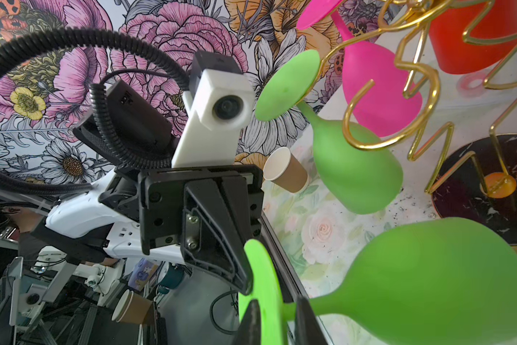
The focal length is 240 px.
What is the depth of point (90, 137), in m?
0.217
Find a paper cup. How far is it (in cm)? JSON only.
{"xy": [283, 170], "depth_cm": 54.6}
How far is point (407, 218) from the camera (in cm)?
39.6
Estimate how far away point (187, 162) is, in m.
0.195
